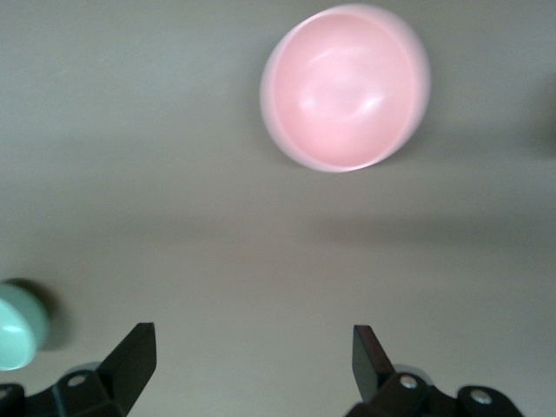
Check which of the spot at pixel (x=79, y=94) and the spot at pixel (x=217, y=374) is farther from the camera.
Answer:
The spot at pixel (x=217, y=374)
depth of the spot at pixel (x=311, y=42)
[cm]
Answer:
30.2 cm
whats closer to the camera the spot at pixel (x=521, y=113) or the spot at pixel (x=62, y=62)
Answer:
The spot at pixel (x=521, y=113)
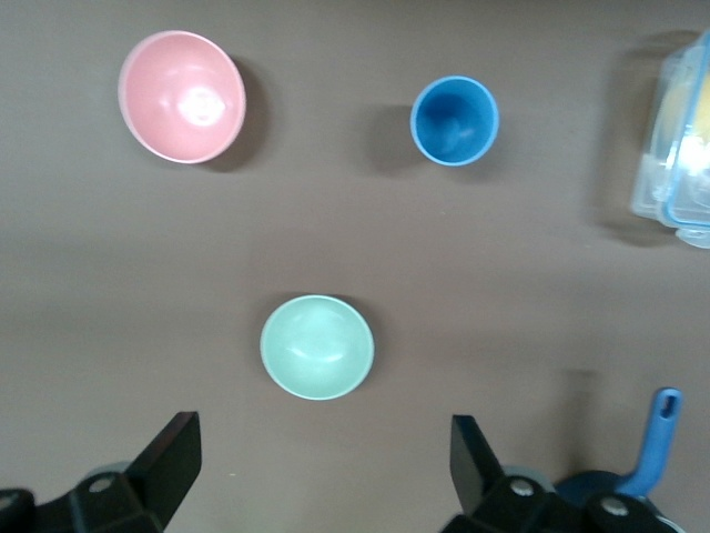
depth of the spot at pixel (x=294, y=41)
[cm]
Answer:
49.9 cm
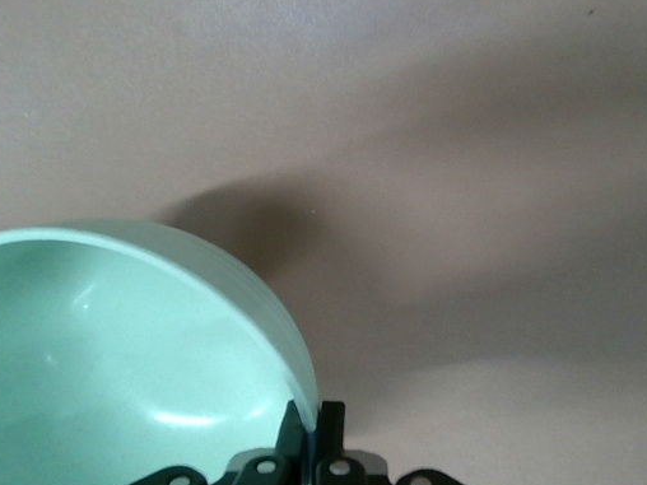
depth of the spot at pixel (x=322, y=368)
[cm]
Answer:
22.8 cm
